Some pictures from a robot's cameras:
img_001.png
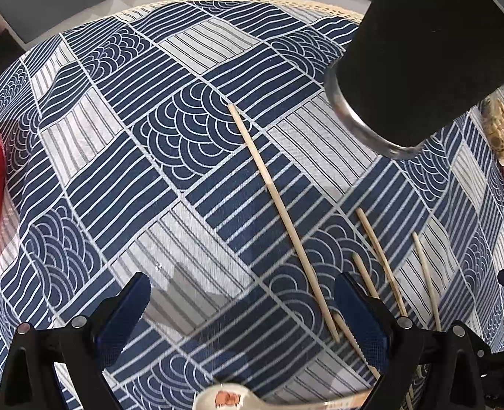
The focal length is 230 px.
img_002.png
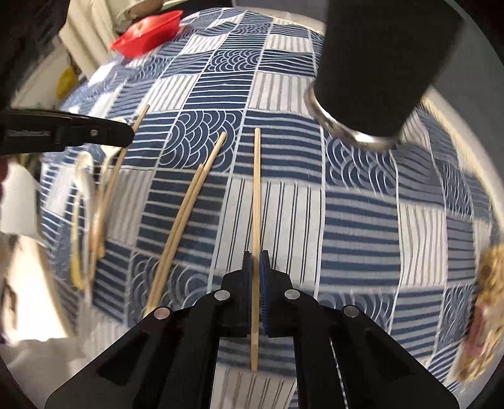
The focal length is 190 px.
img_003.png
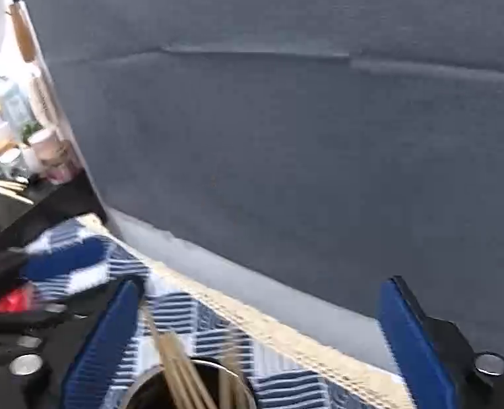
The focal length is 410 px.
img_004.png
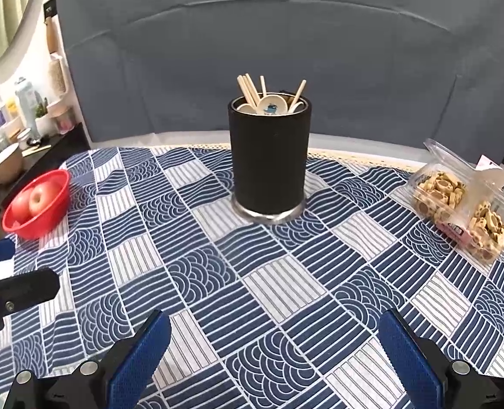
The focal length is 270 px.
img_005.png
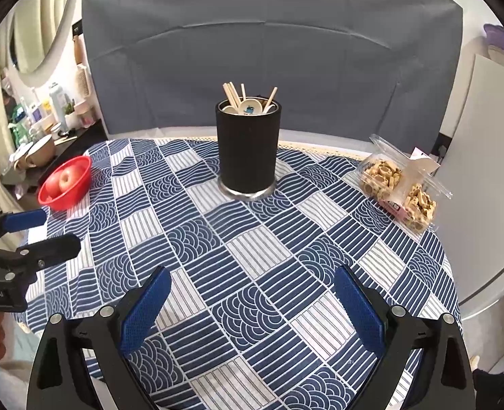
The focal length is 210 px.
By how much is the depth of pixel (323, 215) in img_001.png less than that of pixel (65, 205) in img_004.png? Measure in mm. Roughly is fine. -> 264
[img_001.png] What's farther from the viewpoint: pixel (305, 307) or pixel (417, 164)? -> pixel (417, 164)
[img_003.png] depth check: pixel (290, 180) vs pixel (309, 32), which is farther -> pixel (290, 180)
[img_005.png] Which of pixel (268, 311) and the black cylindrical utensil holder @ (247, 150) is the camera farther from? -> black cylindrical utensil holder @ (247, 150)
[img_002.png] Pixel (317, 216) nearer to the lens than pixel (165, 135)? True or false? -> true
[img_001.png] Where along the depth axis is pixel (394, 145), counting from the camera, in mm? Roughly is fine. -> 158
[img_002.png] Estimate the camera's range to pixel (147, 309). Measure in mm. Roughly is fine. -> 123
